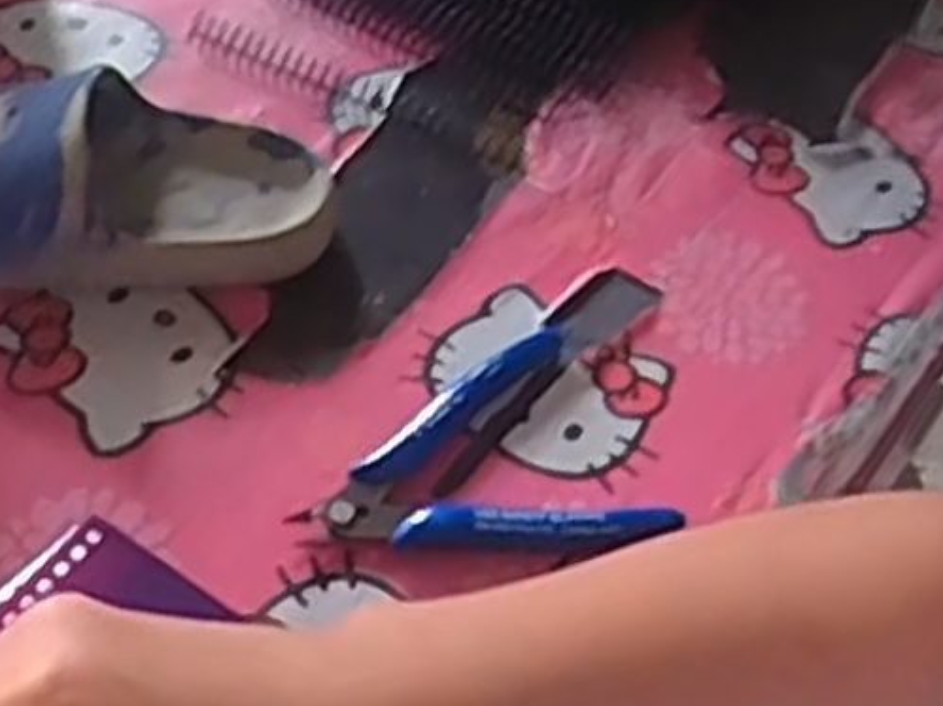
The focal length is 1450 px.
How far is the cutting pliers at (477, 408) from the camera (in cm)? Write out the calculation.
Edges: (316, 515), (685, 518)
True size across the line of sight ≈ 12.3 cm
Size in pixels = √((685 − 316)² + (518 − 515)²) = 369 px
Distance from the camera = focal length × true size ÷ size in pixels = 1450 × 12.3 ÷ 369 = 48.3 cm
